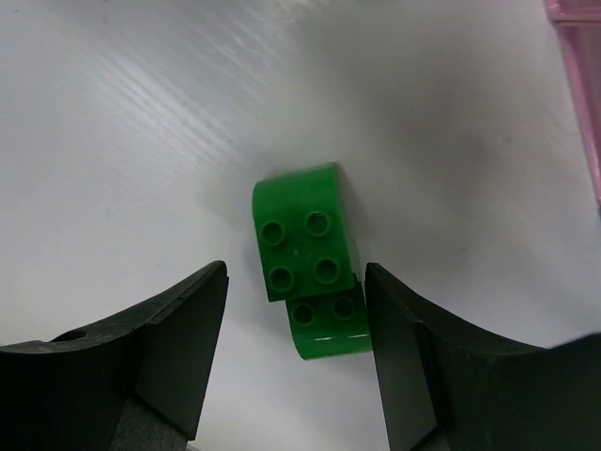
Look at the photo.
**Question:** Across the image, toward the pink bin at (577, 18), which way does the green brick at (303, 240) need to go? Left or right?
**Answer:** Right

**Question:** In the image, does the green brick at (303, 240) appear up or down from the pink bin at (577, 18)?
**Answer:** Down

